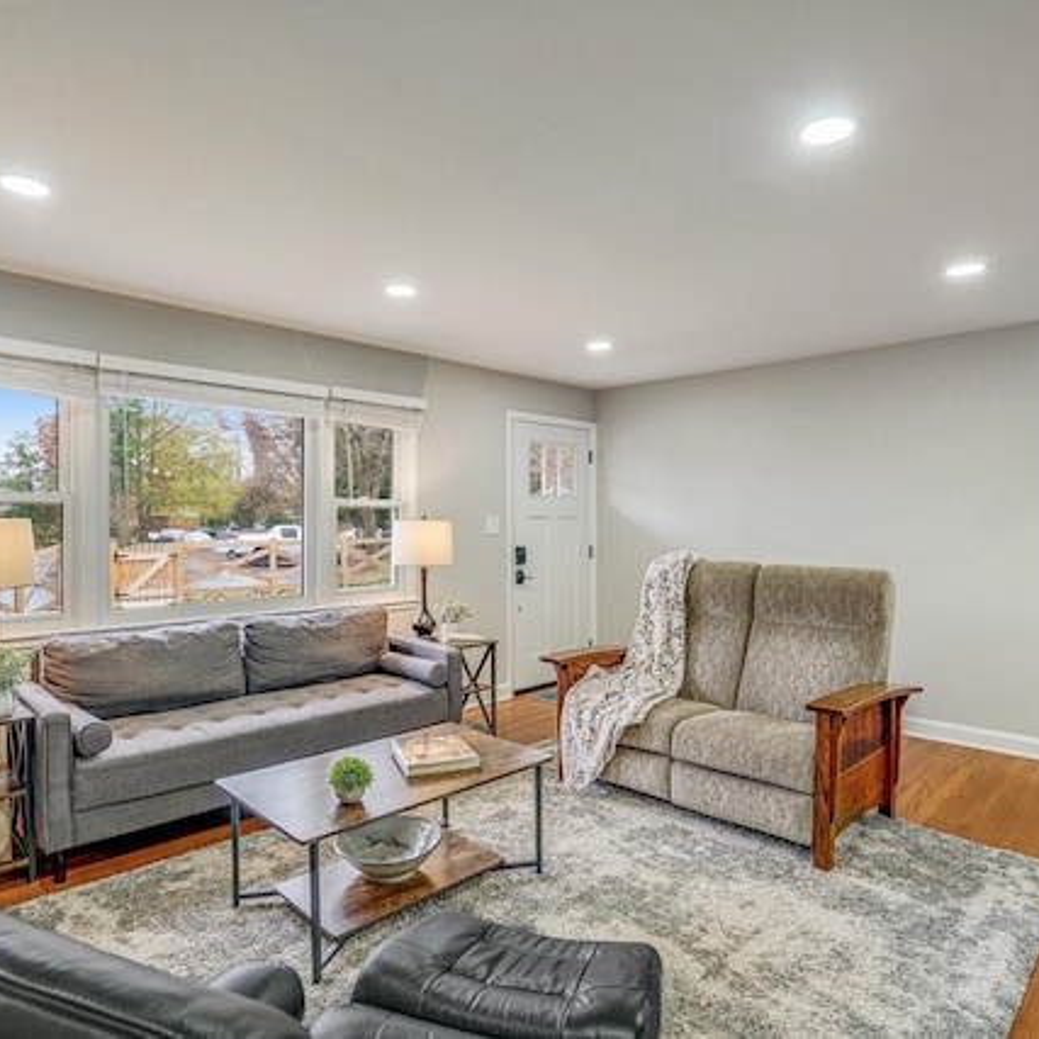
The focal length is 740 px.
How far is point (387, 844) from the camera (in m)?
2.504
